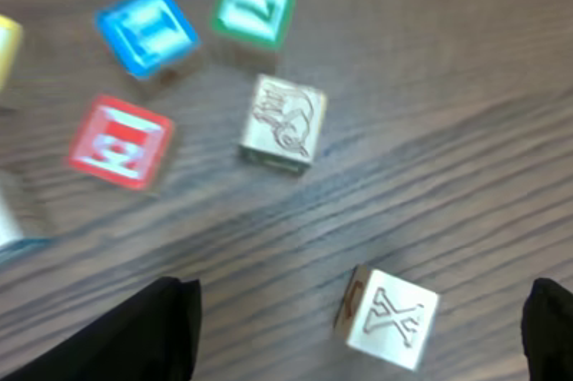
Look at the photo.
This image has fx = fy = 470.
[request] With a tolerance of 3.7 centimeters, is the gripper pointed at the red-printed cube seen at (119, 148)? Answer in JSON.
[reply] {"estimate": false}
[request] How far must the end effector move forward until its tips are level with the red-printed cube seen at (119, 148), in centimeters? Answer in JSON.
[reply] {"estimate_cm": 8.5}
